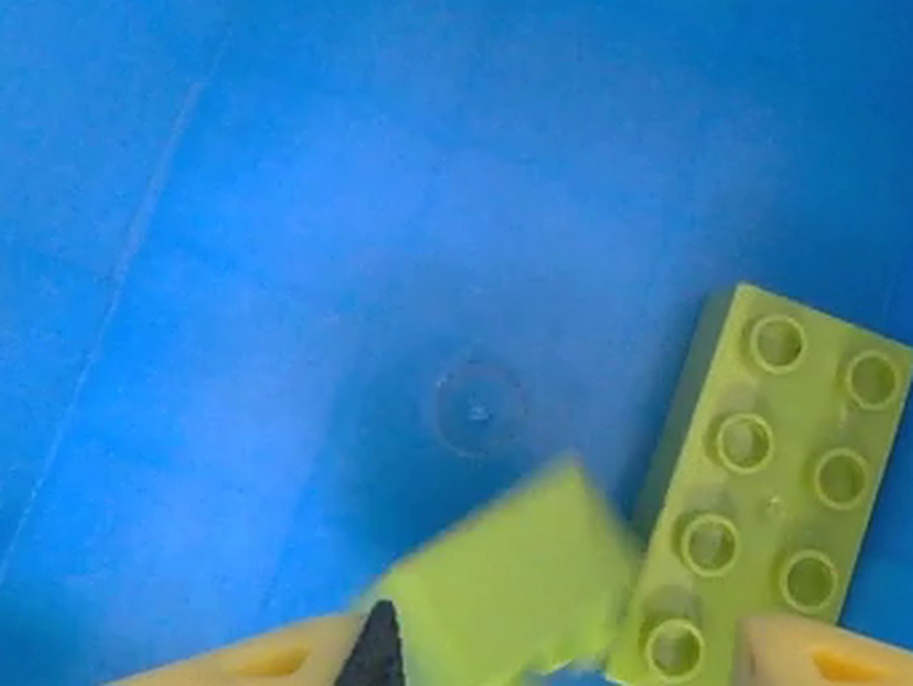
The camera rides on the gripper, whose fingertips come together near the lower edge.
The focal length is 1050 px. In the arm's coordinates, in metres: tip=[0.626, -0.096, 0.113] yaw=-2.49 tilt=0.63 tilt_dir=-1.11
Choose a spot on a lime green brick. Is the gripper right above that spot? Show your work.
Lime green brick: at (788, 401)
Spot straight below the gripper: (508, 597)
Offset right in the picture ≈ 0.045 m
Offset up in the picture ≈ 0.027 m
Picture right, in the arm's axes = (cos(yaw), sin(yaw)) = (cos(-2.49), sin(-2.49)) = (-0.795, -0.606)
Picture up, in the arm's axes = (-sin(yaw), cos(yaw)) = (0.606, -0.795)
Move = offset right × picture right + offset up × picture up = 0.045 × (-0.795, -0.606) + 0.027 × (0.606, -0.795) = (-0.019, -0.049) m
Target = tip + move = (0.626, -0.096) + (-0.019, -0.049) = (0.607, -0.145) m
Length of the move = √((-0.019)² + (-0.049)²) = 0.053 m
Lined up (within 0.02 m)? 0.053 ≥ 0.02, so no
